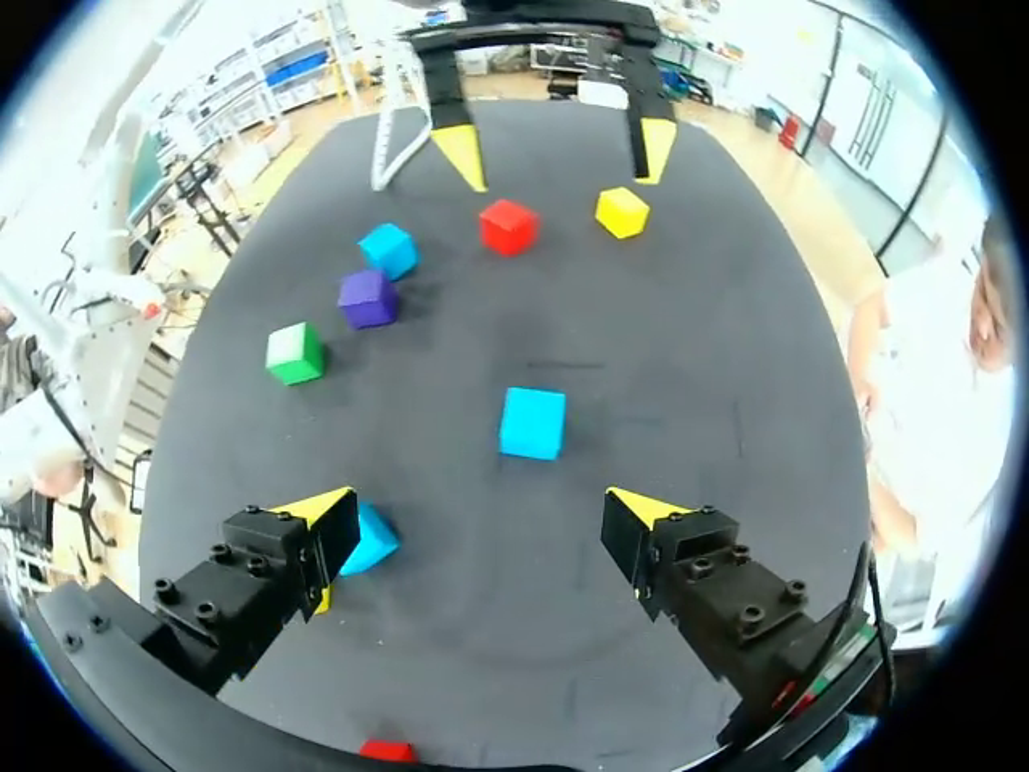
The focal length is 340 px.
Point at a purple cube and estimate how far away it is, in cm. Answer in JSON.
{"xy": [370, 301], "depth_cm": 21.2}
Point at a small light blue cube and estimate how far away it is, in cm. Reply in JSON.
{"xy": [534, 414], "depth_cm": 17.1}
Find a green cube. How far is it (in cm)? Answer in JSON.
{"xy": [295, 361], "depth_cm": 19.6}
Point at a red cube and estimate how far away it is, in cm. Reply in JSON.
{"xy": [508, 224], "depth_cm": 23.7}
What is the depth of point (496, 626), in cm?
14.8
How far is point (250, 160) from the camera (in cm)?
182.9
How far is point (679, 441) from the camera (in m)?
0.188
